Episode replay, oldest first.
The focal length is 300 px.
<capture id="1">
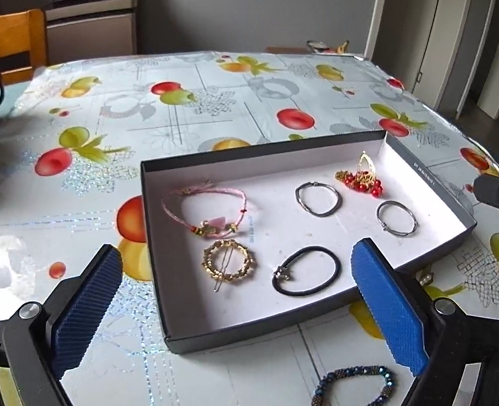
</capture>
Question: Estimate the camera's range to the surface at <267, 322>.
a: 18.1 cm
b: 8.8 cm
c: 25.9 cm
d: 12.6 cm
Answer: a

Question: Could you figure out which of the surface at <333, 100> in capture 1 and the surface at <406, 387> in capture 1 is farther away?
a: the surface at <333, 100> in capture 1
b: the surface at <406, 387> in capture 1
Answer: a

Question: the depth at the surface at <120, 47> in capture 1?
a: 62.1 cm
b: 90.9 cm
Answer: b

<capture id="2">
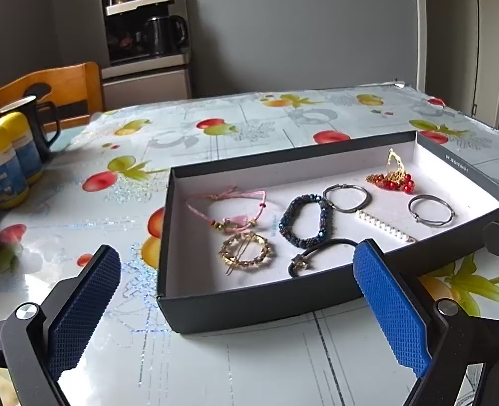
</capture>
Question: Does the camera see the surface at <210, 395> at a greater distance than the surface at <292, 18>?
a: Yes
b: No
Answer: b

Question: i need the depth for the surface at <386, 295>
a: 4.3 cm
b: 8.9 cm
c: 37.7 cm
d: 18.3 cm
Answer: b

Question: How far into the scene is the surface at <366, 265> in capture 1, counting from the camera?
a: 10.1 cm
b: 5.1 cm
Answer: a

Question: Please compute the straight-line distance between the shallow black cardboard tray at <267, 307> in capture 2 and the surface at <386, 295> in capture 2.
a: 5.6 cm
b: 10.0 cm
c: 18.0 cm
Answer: b

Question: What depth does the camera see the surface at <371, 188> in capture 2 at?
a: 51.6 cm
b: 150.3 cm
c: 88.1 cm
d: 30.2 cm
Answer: d

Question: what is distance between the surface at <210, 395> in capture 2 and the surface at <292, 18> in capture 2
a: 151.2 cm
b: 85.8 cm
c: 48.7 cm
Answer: a

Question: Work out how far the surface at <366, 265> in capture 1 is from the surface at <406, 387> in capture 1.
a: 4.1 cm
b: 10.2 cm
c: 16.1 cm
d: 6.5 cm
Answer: c

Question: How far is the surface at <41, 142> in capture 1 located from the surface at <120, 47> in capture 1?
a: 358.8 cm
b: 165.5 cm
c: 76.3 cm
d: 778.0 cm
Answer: c

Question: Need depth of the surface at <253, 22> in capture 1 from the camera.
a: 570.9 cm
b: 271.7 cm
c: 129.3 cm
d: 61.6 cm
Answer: c

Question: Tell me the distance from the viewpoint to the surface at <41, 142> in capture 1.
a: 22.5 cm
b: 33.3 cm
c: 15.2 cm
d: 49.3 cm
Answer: b

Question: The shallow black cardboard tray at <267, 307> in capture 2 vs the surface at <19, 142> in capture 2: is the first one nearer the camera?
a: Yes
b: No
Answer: a

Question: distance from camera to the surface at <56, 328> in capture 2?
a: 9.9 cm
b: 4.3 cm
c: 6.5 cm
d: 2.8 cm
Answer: c

